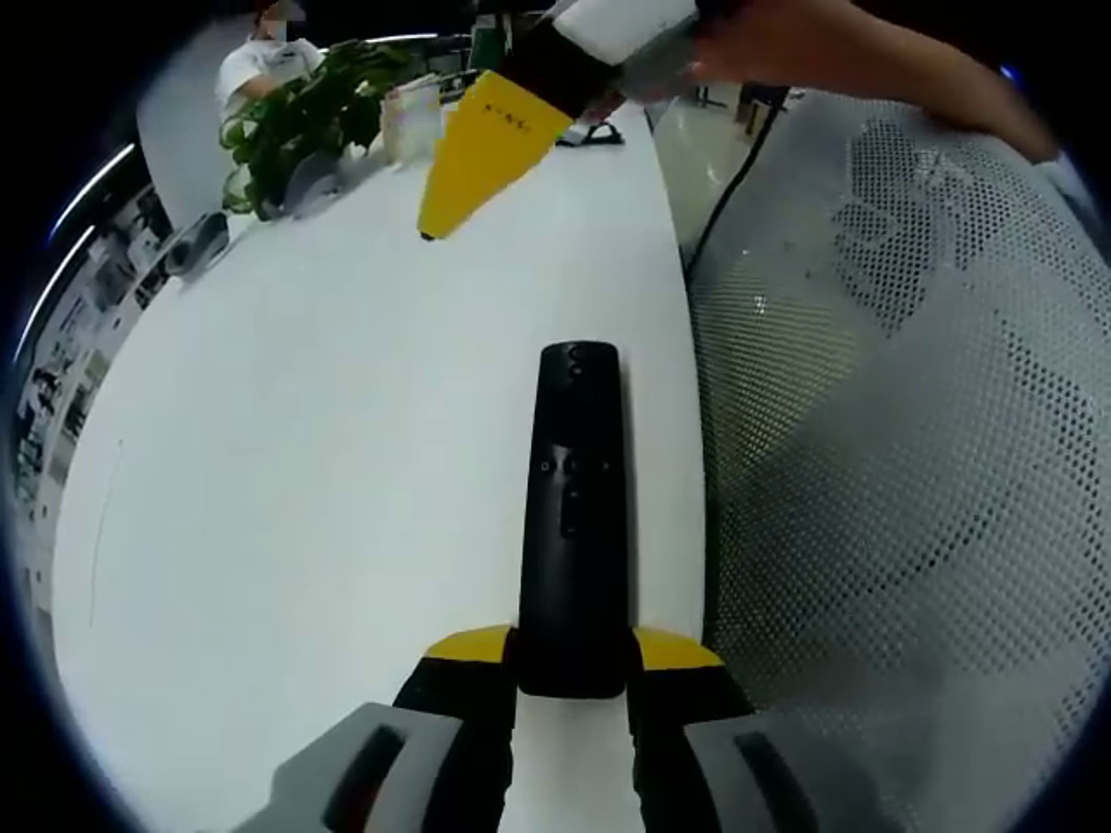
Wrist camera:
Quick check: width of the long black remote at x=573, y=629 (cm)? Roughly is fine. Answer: approx. 3 cm
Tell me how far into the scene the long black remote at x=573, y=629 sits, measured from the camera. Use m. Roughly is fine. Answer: approx. 0.10 m
